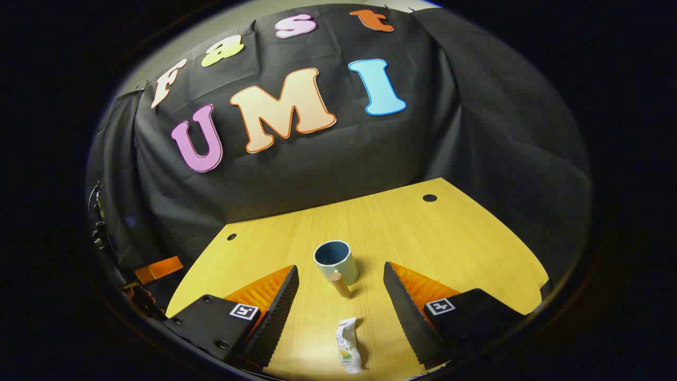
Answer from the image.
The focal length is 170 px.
[request] Tell me the distance from the camera to pixel column 293, row 317.
A: 0.279 m
B: 0.514 m
[reply] A
[request] So how far away from us is the wooden handle located at column 338, row 283 in this picture?
A: 0.127 m
B: 0.059 m
C: 0.273 m
D: 0.586 m
[reply] C
[request] depth from camera for pixel column 423, row 162
A: 0.428 m
B: 0.236 m
C: 0.776 m
[reply] C
[request] Looking at this photo, what's the depth of pixel column 328, row 134?
A: 2.948 m
B: 1.400 m
C: 0.665 m
D: 0.316 m
[reply] C
